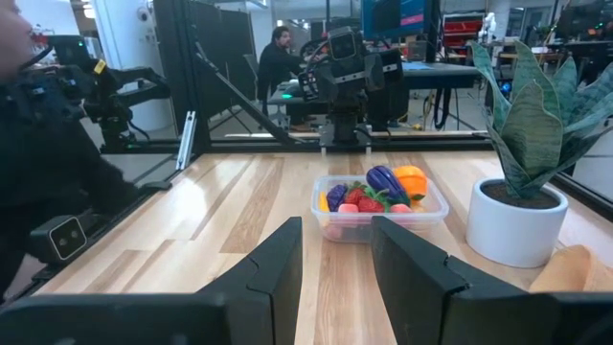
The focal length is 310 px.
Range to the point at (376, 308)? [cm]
Roughly 31.1 centimeters.
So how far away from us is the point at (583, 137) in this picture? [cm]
The depth is 31.2 centimeters.
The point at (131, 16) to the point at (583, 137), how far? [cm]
Just about 435.6 centimeters.
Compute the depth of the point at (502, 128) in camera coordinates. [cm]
Somewhere near 33.9 centimeters.
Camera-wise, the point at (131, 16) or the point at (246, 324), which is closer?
Closer: the point at (246, 324)
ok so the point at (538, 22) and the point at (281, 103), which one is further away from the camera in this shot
The point at (538, 22).
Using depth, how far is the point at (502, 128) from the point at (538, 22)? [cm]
approx 564.1 centimeters
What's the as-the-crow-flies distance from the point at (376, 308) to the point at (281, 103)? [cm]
Straight line: 92.2 centimeters.
